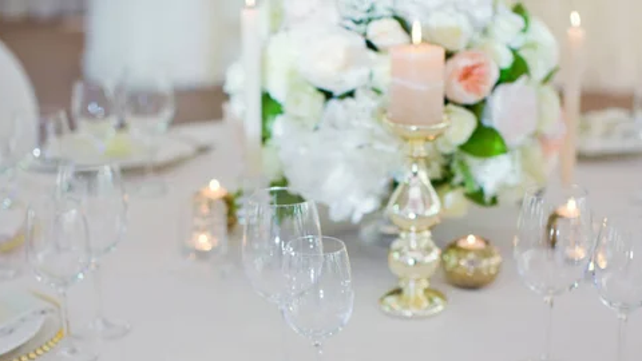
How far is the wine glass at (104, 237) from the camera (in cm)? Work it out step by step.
Endpoints: (77, 164), (126, 333)
Real size ≈ 28.6 cm
Size in the image = √((126 - 77)² + (333 - 164)²) = 176 px
Focal length ≈ 980 px
Distance = focal length × real size / size in the image = 980 × 28.6 / 176 = 159.2 cm
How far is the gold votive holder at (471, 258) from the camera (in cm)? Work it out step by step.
Endpoints: (441, 261), (502, 261)
Real size ≈ 10.3 cm
Size in the image = 502 - 441 = 61 px
Distance = focal length × real size / size in the image = 980 × 10.3 / 61 = 165.5 cm
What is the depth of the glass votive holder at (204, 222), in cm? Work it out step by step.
Endpoints: (202, 192), (202, 261)
Real size ≈ 12.6 cm
Size in the image = 261 - 192 = 69 px
Distance = focal length × real size / size in the image = 980 × 12.6 / 69 = 179.0 cm
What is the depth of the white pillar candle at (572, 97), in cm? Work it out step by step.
Endpoints: (577, 11), (565, 184)
Real size ≈ 33.6 cm
Size in the image = √((577 - 565)² + (184 - 11)²) = 173 px
Distance = focal length × real size / size in the image = 980 × 33.6 / 173 = 190.3 cm
